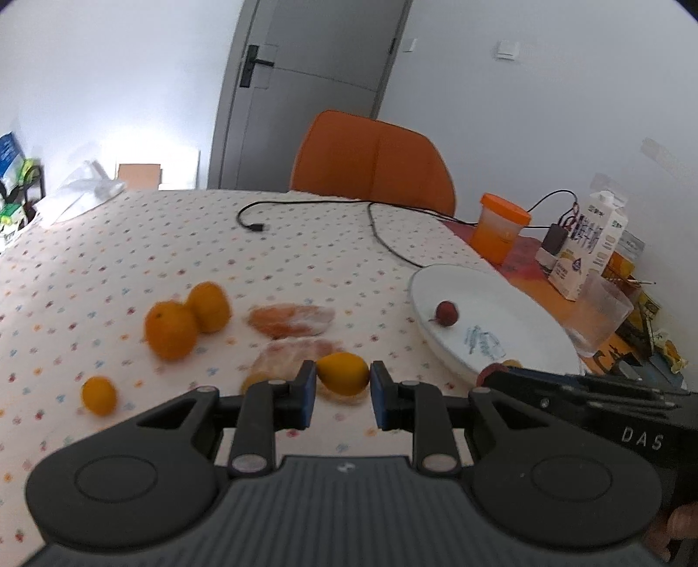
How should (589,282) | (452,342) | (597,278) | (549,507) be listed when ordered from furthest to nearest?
1. (597,278)
2. (589,282)
3. (452,342)
4. (549,507)

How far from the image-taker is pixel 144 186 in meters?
1.36

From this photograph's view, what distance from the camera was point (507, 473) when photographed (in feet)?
0.17

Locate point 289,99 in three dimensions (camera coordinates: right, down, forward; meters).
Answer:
(-0.292, -0.997, 1.462)

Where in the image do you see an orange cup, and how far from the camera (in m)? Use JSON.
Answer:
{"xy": [500, 233], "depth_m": 0.524}

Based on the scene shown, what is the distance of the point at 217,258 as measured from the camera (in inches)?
12.92

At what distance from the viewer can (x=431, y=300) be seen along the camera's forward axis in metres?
0.33

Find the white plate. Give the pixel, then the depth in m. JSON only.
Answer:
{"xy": [524, 314], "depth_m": 0.356}

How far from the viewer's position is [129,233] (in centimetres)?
32.5

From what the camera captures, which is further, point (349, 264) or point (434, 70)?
point (434, 70)

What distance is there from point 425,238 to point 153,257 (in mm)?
420

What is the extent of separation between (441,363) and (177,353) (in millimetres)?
221

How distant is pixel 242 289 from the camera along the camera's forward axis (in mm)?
298

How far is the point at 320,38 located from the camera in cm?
130.0

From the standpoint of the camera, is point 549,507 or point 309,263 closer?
point 549,507

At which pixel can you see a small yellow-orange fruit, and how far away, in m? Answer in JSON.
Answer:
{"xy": [343, 373], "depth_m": 0.141}

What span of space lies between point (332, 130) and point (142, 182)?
119.1 centimetres

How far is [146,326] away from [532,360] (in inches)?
14.27

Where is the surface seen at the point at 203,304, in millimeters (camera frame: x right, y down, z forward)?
(-105, 9, 224)

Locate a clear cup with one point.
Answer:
(604, 312)

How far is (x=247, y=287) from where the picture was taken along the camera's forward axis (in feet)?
1.00

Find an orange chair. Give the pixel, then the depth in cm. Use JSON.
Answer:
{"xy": [375, 164], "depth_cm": 82.6}

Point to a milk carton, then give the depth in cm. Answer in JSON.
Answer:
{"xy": [589, 247], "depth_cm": 46.9}
